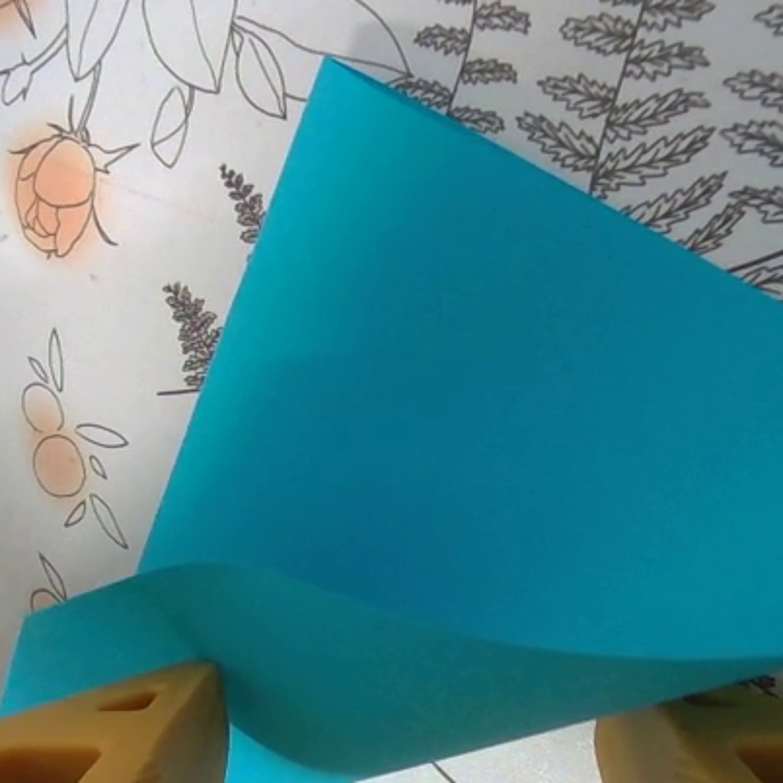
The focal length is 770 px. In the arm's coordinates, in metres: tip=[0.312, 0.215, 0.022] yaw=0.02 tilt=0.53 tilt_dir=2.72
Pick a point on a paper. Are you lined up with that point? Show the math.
Paper: at (565, 441)
Going straight down, the gripper lands at: (417, 699)
Offset right in the image ≈ 0.016 m
Offset up in the image ≈ 0.034 m
Image right, in the arm's axes = (cos(yaw), sin(yaw)) = (cos(0.02), sin(0.02)) = (1.000, 0.020)
Image up, in the arm's axes = (-sin(yaw), cos(yaw)) = (-0.020, 1.000)
Move = offset right × image right + offset up × image up = 0.016 × (1.000, 0.020) + 0.034 × (-0.020, 1.000) = (0.015, 0.034) m
Goal = tip + move = (0.312, 0.215) + (0.015, 0.034) = (0.327, 0.249) m
Distance to move = √(0.015² + 0.034²) = 0.037 m
Lined up (within 0.02 m)? 0.037 ≥ 0.02, so no
